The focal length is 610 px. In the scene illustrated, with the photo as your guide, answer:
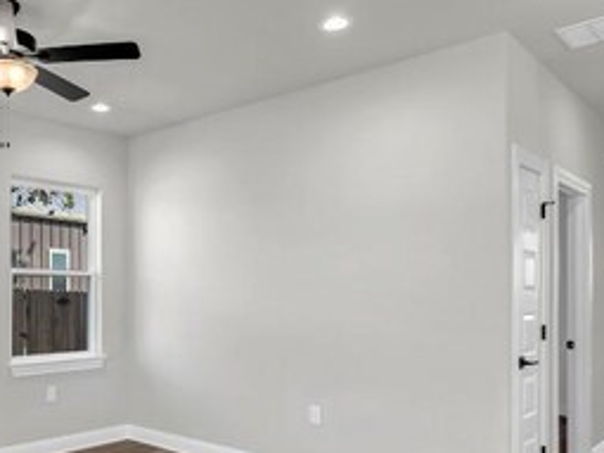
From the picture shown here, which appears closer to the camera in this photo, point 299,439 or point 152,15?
point 152,15

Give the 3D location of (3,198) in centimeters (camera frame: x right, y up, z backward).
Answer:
(-238, 23, -451)

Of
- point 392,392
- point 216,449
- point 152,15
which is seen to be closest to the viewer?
point 152,15

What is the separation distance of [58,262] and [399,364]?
9.84 feet

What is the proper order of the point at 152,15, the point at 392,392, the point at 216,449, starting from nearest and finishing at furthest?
1. the point at 152,15
2. the point at 392,392
3. the point at 216,449

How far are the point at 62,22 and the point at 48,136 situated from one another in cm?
193

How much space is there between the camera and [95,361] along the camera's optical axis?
516 cm

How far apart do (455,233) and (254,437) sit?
2132 mm

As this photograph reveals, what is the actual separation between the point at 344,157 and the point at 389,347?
1.32 metres

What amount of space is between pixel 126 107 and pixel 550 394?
367 centimetres

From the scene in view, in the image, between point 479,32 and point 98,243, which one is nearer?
point 479,32

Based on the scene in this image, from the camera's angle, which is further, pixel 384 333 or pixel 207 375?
pixel 207 375

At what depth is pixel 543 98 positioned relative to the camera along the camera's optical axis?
4.51 metres

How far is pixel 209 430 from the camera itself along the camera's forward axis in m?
4.90

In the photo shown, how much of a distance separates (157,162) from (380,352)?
2671 mm

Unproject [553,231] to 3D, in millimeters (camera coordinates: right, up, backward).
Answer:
(1567, -72, -4531)

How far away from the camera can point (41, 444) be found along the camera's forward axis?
4.57m

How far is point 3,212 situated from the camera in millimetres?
4504

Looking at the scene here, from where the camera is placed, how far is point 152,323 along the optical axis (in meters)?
5.40

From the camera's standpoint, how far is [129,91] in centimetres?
444

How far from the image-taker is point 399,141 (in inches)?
166

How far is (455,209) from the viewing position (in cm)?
395

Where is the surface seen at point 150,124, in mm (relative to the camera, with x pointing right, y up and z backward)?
(-1372, 885, -5354)
